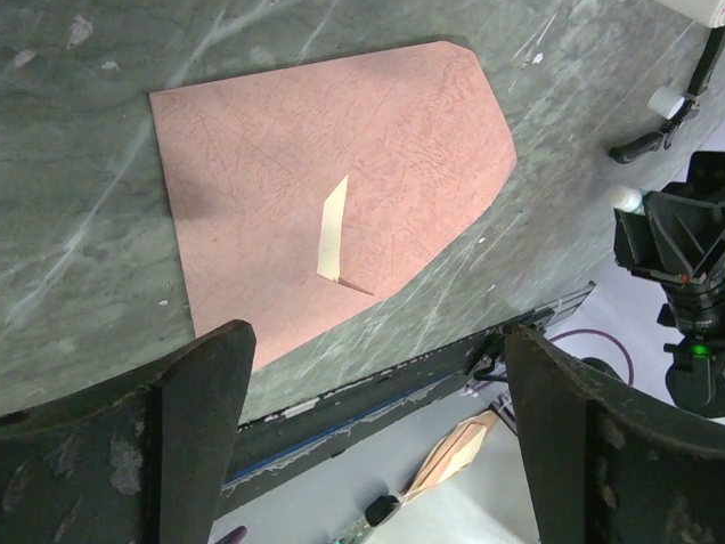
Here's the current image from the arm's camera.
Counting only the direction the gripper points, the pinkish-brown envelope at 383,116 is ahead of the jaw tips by 94 mm.
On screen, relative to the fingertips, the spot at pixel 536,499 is lower.
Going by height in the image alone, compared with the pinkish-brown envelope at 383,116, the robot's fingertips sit lower.
